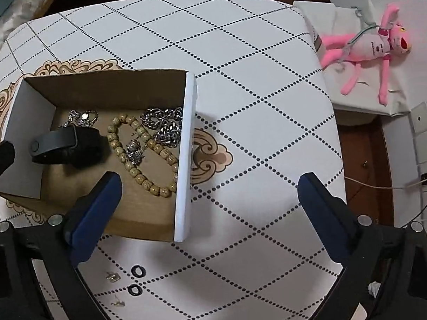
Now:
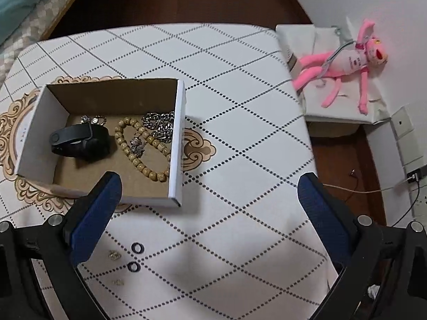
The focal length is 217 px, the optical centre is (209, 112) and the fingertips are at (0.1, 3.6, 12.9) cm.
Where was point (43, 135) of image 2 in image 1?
[23, 140]
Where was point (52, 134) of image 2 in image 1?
[31, 142]
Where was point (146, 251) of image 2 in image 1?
[148, 275]
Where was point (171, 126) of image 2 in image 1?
[178, 126]
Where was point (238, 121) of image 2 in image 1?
[260, 121]
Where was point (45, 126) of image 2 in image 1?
[26, 128]
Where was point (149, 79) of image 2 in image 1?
[149, 70]
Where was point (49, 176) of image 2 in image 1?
[34, 188]
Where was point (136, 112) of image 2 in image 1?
[134, 107]
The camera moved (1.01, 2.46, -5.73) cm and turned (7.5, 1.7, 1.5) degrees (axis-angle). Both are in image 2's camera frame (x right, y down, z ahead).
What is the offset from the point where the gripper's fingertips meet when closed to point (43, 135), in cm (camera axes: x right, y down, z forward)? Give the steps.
Match in image 1: (23, 140)
Lens distortion: too large to triangulate
Estimated depth: about 20.4 cm
Right of the camera: about -20.2 cm
Down from the camera: about 2.8 cm
Offset = (right, down, depth) - fingertips = (-20.2, 2.8, 20.4) - (0.1, 3.6, 12.9) = (-20.3, -0.8, 7.5) cm
Between the fingers? no
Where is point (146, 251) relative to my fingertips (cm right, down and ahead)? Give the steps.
Match in image 1: (148, 275)
Lens distortion: too large to triangulate
Estimated depth: about 19.0 cm
Right of the camera: about -6.7 cm
Down from the camera: about 14.9 cm
Offset = (right, down, depth) - fingertips = (-6.7, 14.9, 19.0) - (0.1, 3.6, 12.9) = (-6.8, 11.3, 6.1) cm
Between the fingers? no
